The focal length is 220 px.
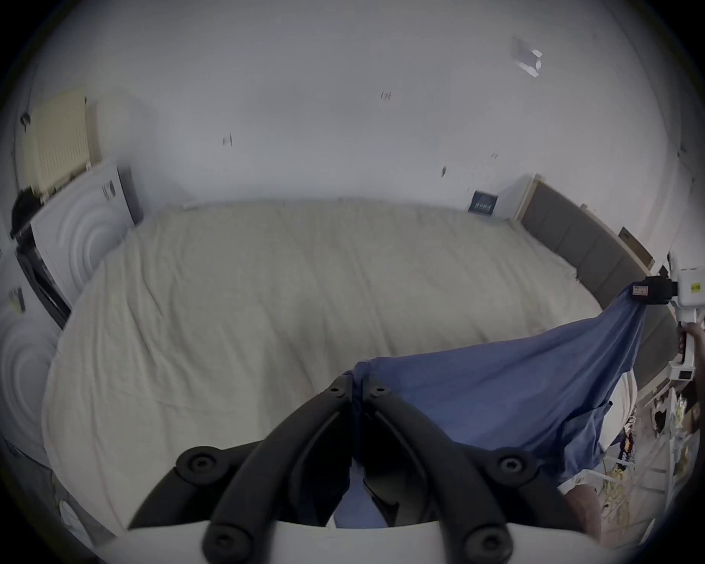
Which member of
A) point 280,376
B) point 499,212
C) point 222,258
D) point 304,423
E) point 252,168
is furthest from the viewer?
point 499,212

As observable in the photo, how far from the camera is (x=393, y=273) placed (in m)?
0.547

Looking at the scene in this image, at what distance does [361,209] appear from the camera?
0.803 meters

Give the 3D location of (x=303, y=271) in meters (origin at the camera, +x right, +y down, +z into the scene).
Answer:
(-0.119, -0.026, 0.516)

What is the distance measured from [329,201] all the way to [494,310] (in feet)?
2.378

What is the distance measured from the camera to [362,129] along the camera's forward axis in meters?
0.743

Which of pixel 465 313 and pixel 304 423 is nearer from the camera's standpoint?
pixel 304 423

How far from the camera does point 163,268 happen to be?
0.461 m

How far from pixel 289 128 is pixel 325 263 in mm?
620

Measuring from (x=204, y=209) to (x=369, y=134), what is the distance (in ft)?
2.445

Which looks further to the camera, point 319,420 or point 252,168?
point 252,168

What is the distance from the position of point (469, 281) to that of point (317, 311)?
0.434 metres

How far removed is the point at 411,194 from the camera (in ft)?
3.172

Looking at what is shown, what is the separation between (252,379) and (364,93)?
982mm

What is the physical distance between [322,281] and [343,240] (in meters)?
0.187

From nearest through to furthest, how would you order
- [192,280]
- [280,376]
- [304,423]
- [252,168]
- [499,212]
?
[304,423] → [280,376] → [192,280] → [252,168] → [499,212]

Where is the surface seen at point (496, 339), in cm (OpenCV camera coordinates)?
(34.1, 13.6, 42.7)

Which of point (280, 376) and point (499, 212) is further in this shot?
point (499, 212)

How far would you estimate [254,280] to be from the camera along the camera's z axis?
47.6 centimetres

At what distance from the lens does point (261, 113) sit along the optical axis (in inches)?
25.25

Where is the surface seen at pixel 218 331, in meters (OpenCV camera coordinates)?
(-0.263, 0.097, 0.366)

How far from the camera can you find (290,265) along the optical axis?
52.5 cm

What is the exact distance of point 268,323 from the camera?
0.396 meters
